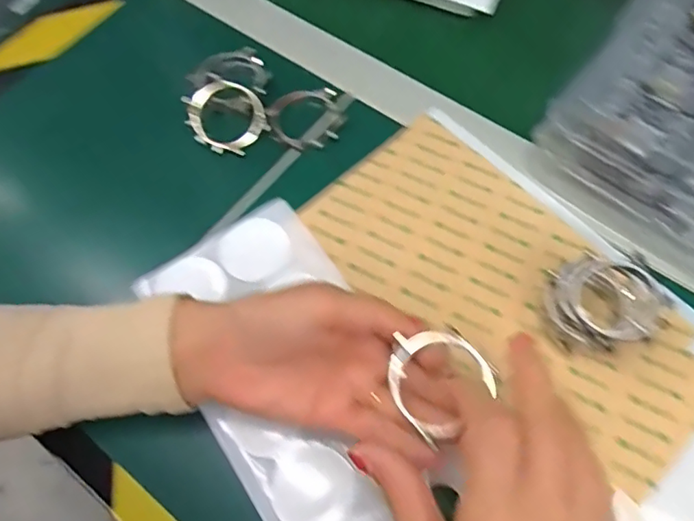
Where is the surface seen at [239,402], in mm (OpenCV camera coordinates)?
(-53, 70, 269)

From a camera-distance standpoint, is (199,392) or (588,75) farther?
(588,75)

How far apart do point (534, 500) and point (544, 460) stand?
16mm

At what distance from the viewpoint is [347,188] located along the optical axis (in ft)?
1.225

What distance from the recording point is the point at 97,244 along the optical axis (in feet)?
2.006

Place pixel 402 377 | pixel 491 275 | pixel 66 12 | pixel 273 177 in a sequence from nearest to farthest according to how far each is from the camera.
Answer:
pixel 402 377 → pixel 491 275 → pixel 273 177 → pixel 66 12

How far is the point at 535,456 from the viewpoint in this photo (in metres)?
0.201

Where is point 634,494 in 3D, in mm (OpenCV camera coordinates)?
(150, 122, 284)

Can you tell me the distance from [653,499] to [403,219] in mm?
209

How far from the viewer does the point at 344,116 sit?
0.399 m

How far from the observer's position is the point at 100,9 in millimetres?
461

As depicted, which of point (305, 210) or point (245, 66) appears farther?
point (245, 66)

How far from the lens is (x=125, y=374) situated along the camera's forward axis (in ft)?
0.898

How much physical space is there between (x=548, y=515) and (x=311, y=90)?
0.315 metres

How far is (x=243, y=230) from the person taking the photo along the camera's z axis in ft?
1.175

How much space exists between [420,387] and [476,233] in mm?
132

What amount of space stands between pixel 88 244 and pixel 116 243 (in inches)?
1.16

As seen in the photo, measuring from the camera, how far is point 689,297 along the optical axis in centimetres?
34.3

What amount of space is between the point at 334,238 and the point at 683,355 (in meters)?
0.218

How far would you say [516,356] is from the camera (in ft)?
0.793

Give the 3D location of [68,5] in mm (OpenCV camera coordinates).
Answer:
(-237, -218, 466)

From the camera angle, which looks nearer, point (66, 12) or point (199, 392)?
point (199, 392)

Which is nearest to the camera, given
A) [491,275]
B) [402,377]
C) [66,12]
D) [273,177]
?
[402,377]
